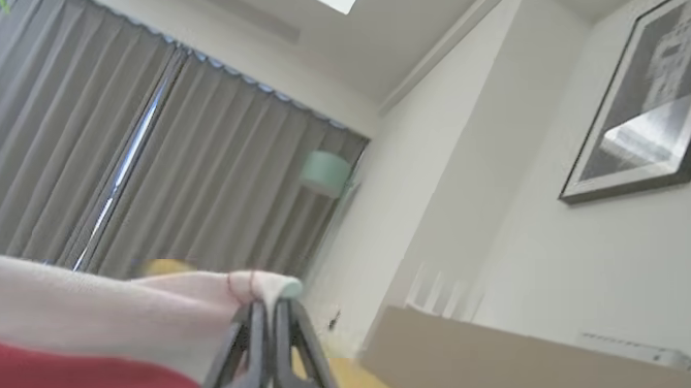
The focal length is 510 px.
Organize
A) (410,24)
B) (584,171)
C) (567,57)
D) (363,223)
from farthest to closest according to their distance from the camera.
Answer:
(410,24) → (363,223) → (567,57) → (584,171)

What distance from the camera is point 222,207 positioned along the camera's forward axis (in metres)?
3.586

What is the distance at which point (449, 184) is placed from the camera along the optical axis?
188.9cm

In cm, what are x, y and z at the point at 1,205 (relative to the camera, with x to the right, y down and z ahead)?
(-236.1, 5.4, 321.3)

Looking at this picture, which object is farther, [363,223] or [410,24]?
[410,24]

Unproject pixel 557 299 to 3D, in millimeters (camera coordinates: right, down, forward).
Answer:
(549, 281, 1397)

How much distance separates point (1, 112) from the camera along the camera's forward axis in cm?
331.6

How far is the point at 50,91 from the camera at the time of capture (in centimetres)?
342.4

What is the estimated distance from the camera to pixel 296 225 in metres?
3.706

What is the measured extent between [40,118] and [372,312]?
113.32 inches

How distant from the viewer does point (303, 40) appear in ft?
12.186

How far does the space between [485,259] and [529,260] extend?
0.840ft

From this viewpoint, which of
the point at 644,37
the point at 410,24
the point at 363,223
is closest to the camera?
the point at 644,37

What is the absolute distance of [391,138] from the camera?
122.77 inches

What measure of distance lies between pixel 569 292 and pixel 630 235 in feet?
0.633

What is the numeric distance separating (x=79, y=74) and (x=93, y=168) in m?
0.671

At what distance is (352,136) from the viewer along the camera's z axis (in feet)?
12.920

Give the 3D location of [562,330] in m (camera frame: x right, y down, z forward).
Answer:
(0.532, 0.341, 1.308)

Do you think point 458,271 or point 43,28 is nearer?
point 458,271

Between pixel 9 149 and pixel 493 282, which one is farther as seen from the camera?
pixel 9 149

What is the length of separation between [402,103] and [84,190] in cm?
223.6

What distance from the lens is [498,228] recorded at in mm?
1903

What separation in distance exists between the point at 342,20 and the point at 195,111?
46.42 inches
